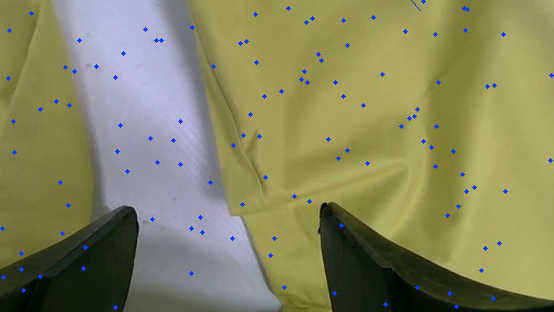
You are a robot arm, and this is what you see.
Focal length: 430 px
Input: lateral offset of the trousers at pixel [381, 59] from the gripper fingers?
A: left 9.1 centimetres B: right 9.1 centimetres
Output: B
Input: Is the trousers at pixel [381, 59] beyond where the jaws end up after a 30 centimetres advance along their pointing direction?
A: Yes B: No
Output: B
